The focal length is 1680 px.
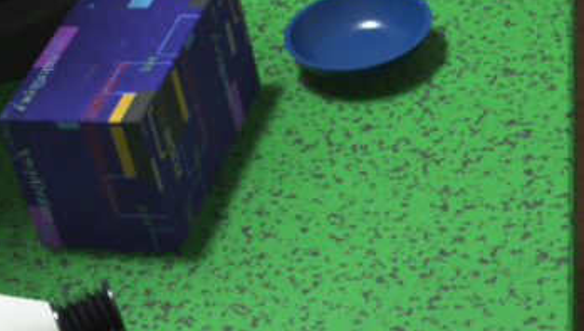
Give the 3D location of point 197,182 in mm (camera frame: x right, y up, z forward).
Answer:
(-44, -8, 786)

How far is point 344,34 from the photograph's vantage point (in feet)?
2.887

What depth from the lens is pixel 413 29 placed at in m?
0.862

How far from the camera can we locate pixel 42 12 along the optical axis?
0.900 metres

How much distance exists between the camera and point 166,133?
2.465 feet

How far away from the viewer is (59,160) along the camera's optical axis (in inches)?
29.57

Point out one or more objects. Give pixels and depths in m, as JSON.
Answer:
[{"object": "box", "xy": [133, 106], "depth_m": 0.733}, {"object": "bowl", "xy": [358, 32], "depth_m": 0.880}]

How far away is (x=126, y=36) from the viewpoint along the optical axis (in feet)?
2.563

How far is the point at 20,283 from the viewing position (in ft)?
2.535

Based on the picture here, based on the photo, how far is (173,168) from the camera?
75.9 cm
